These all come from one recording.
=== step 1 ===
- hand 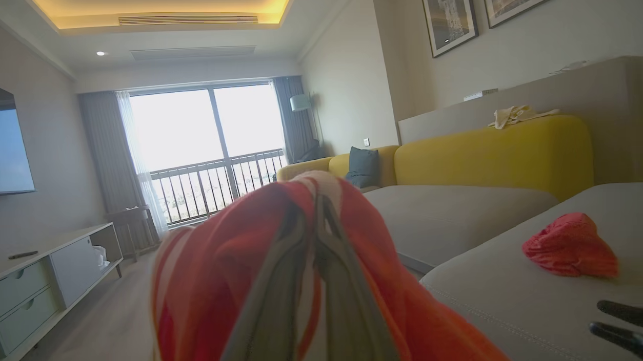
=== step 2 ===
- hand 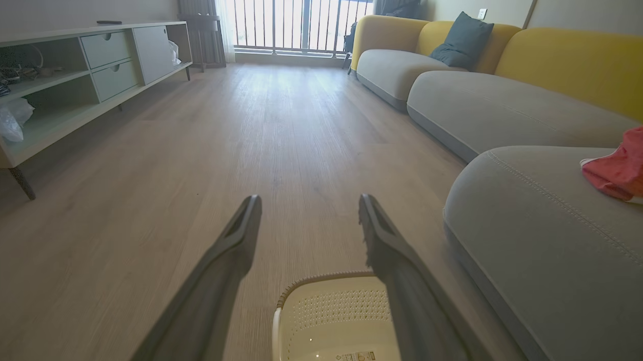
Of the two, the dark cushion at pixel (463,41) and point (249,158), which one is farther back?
dark cushion at pixel (463,41)

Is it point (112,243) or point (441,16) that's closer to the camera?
point (112,243)

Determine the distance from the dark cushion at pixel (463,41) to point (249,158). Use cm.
168.5

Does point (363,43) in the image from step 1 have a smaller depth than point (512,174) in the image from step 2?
No.

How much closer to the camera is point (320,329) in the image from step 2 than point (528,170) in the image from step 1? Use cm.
61.4

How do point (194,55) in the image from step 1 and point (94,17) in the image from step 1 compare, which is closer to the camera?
point (94,17) in the image from step 1

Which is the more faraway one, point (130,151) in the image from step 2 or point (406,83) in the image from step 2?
point (406,83) in the image from step 2

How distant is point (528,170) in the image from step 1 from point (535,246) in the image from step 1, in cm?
83.0

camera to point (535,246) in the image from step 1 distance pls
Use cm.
52.6

